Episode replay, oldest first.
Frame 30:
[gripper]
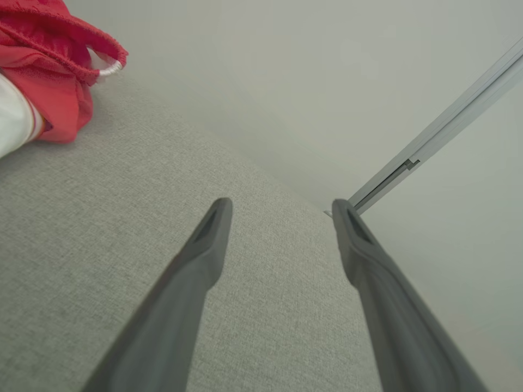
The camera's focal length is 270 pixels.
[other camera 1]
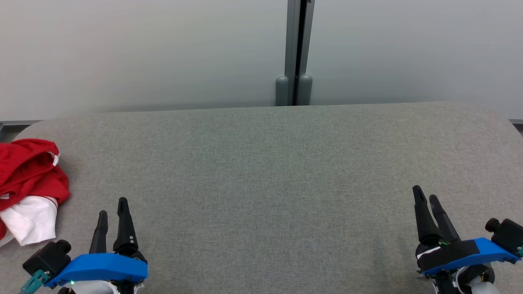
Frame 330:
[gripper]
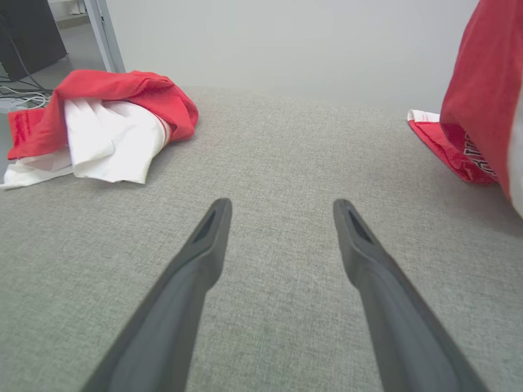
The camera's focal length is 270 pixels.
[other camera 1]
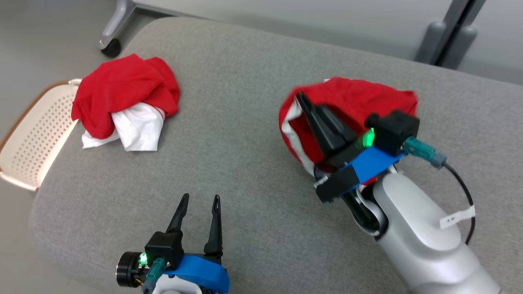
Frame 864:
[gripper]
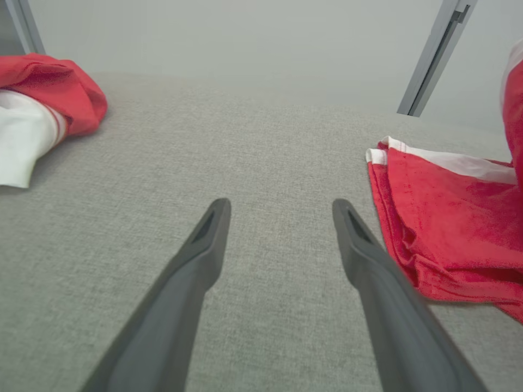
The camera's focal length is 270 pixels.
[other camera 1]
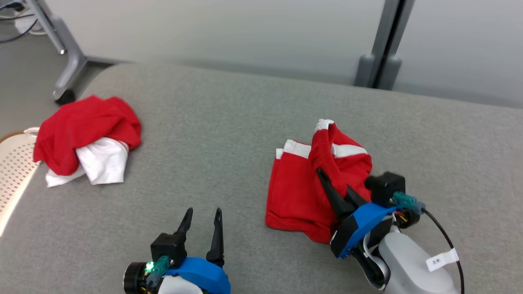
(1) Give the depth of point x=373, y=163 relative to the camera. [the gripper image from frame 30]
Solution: 0.665 meters
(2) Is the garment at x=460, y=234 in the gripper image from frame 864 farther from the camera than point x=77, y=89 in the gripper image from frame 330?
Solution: No
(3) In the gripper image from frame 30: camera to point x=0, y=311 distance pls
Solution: 0.149 meters
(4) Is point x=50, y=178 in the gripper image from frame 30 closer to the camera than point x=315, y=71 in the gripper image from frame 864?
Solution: Yes
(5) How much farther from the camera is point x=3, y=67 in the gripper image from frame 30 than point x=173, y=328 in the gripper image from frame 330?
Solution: 0.127 meters
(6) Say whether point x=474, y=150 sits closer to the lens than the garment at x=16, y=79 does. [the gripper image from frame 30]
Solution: No
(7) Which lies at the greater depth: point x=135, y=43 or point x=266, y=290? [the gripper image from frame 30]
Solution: Point x=135, y=43
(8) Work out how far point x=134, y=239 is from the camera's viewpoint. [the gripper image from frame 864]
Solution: 0.181 meters
